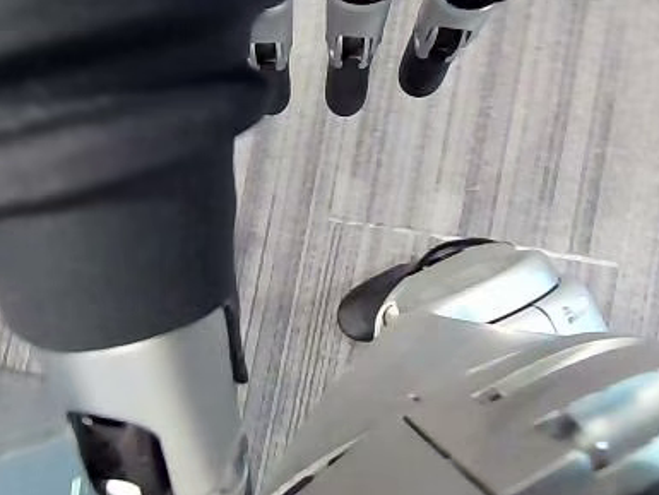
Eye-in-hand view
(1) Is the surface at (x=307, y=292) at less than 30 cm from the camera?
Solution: no
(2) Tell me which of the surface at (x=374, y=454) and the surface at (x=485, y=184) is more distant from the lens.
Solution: the surface at (x=485, y=184)
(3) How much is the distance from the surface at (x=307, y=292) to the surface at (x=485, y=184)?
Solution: ~22.9 cm
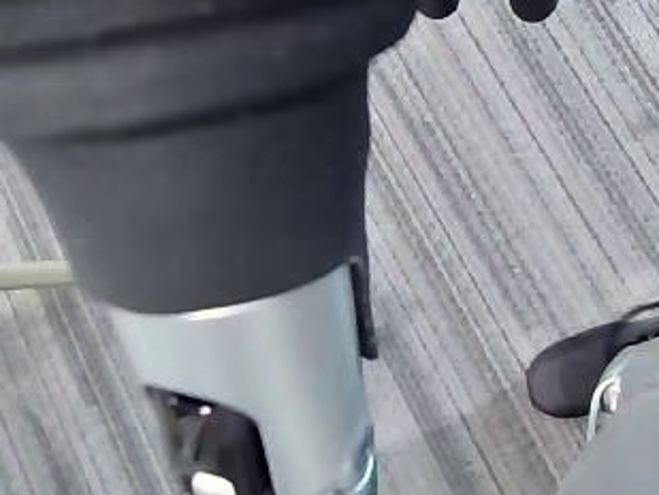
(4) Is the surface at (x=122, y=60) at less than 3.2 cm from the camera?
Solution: no
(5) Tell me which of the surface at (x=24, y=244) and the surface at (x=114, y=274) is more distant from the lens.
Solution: the surface at (x=24, y=244)
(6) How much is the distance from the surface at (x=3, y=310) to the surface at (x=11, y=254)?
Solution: ~6.1 cm
